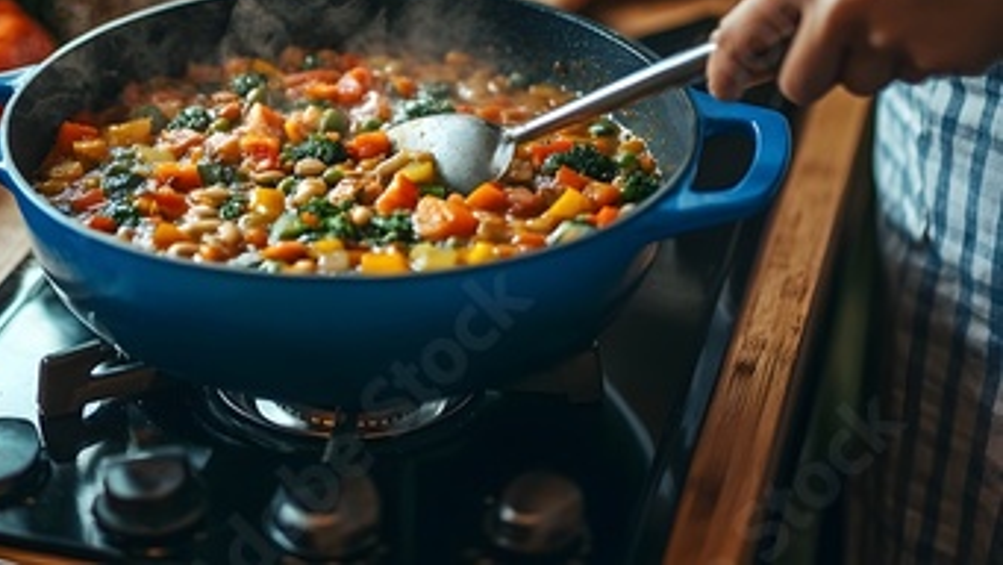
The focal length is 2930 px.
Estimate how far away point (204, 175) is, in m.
1.393
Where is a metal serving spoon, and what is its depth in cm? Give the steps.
Pixel: (498, 145)
Edge pixels: (401, 148), (713, 48)
Size in pixels = sqrt((713 - 401)**2 + (148 - 48)**2) = 328 px
Actual size ~ 15.4 cm
Distance = focal length * actual size / size in pixels = 2930 * 15.4 / 328 = 137.6 cm
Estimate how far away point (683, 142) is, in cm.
134.6
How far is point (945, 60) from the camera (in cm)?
121.5
